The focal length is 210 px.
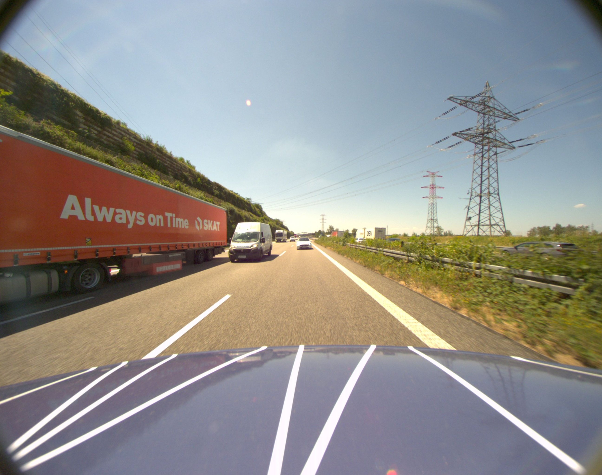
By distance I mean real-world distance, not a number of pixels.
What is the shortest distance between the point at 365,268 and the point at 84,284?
10268 mm

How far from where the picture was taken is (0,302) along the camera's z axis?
14.7 ft

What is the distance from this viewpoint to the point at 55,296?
551cm

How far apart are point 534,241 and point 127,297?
3707cm

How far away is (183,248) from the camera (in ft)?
36.7

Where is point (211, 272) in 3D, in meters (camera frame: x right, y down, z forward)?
(-4.42, 1.61, 10.32)

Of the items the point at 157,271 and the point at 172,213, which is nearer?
the point at 172,213

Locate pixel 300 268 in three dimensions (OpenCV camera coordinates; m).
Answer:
(-0.08, 1.49, 10.82)

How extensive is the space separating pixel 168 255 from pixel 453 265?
11.9 meters

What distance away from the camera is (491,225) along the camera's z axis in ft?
157

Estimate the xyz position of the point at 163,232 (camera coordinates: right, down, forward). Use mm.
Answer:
(-6355, -343, 9669)

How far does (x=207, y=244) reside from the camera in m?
14.0

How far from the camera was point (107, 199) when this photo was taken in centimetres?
692

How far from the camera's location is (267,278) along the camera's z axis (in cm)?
848

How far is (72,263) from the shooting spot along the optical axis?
19.1ft

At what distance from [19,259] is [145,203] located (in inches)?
170

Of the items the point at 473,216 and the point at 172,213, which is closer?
the point at 172,213

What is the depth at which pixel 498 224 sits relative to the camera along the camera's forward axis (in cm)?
4896

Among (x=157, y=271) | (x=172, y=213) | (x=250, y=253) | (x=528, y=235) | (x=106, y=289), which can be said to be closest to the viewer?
(x=106, y=289)

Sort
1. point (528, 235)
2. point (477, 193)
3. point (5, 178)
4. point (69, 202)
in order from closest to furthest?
point (5, 178) → point (69, 202) → point (528, 235) → point (477, 193)

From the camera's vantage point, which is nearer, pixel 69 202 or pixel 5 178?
pixel 5 178

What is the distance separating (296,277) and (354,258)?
18.2 ft

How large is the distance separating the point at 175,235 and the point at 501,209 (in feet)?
221
